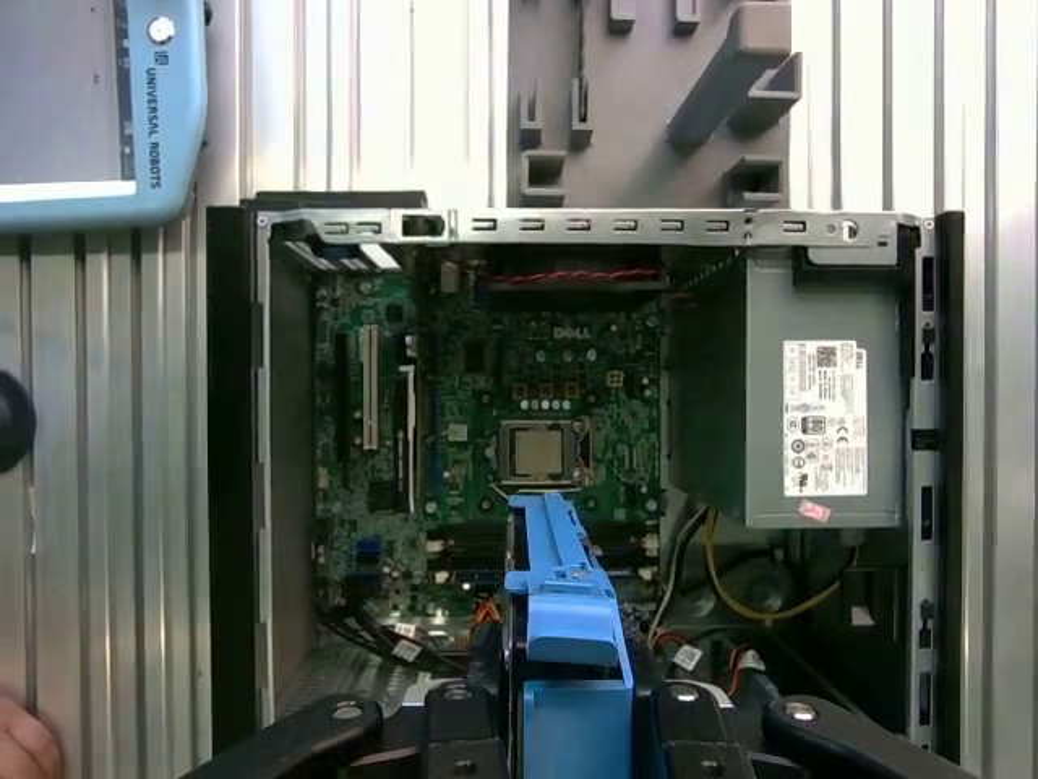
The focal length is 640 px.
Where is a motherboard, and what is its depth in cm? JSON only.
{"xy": [463, 398], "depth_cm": 45.4}
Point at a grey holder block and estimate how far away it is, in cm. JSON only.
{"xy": [772, 96], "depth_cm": 43.0}
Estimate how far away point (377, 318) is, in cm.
45.1
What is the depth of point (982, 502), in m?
0.480
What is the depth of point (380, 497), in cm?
45.0
